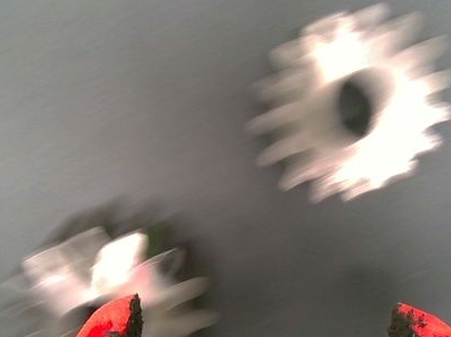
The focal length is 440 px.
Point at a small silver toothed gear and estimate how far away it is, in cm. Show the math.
Position in the image: (360, 53)
Edge pixels: (331, 16), (370, 189)
Apparent size = √((370 - 331)² + (189 - 16)²) = 177 px
True size ≈ 5.1 cm
Depth = focal length × true size / apparent size = 440 × 5.1 / 177 = 12.7 cm
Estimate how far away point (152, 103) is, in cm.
12.4
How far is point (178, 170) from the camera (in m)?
0.130
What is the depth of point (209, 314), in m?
0.146
